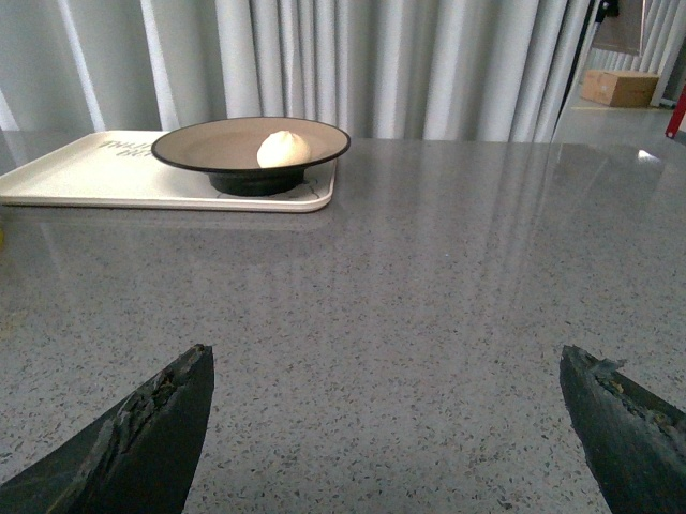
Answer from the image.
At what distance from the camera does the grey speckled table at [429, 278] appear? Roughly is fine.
34 cm
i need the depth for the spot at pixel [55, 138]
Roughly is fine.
71 cm
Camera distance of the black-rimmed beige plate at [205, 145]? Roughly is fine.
54 cm
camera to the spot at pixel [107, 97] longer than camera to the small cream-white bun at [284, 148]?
Yes
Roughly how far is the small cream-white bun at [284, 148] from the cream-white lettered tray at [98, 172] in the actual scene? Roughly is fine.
28 cm
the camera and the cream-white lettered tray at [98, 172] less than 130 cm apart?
Yes
